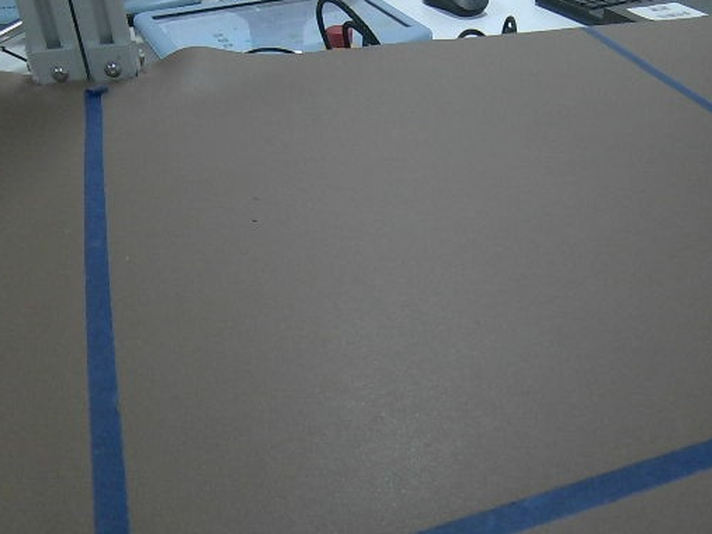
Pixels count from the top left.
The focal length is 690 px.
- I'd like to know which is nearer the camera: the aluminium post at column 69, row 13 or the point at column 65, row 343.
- The point at column 65, row 343.
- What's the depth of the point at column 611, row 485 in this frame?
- About 21.9 cm.
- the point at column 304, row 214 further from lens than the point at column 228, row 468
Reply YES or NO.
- YES.
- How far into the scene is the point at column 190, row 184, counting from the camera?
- About 38.2 cm.
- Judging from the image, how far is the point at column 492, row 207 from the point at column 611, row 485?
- About 17.3 cm.
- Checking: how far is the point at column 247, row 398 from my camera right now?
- About 25.8 cm.
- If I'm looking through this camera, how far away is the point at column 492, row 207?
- About 35.6 cm.
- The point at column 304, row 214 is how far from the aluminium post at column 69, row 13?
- About 23.7 cm.
